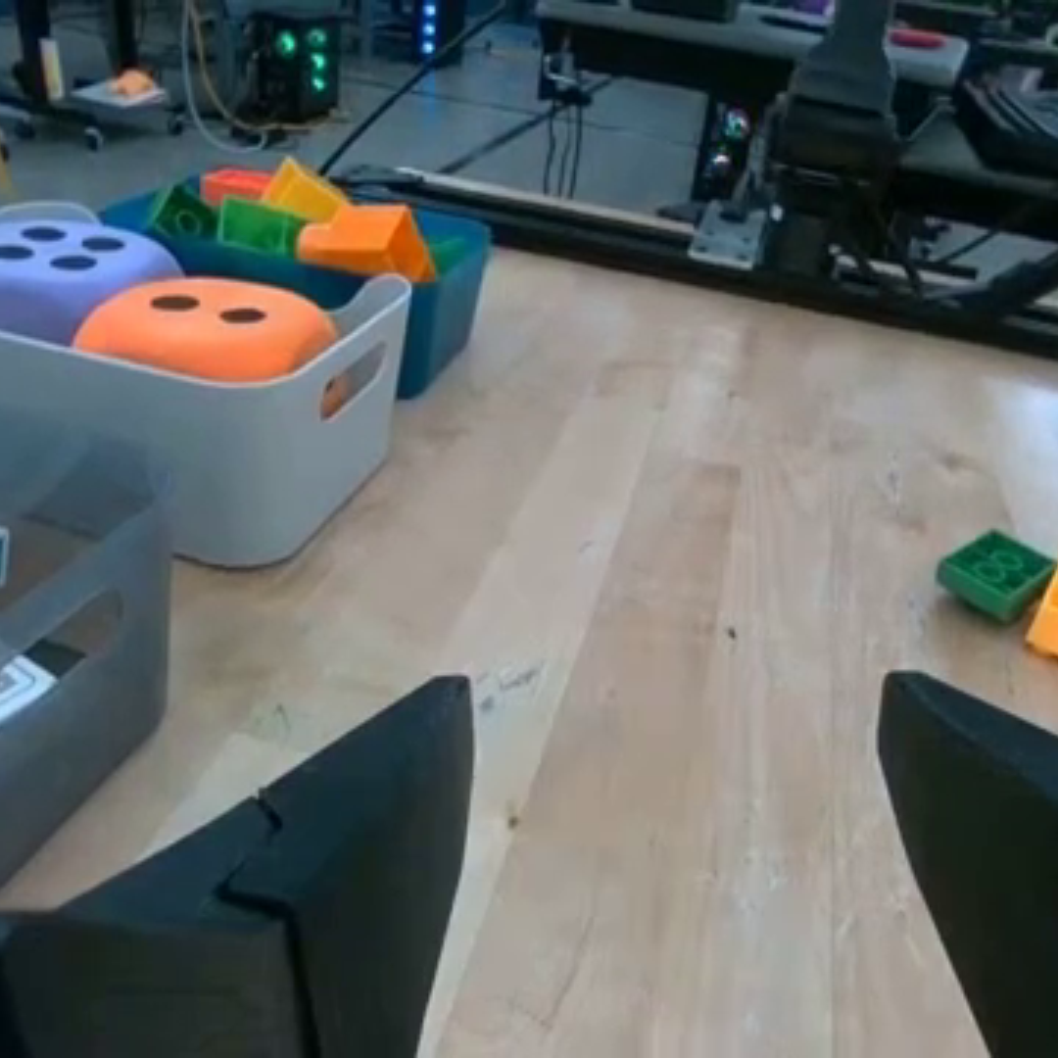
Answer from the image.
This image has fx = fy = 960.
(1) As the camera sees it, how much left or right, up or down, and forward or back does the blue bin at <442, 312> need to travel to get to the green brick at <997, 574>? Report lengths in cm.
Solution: 25.2 to the right, 13.4 down and 9.2 back
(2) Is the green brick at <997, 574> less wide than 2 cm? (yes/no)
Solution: no
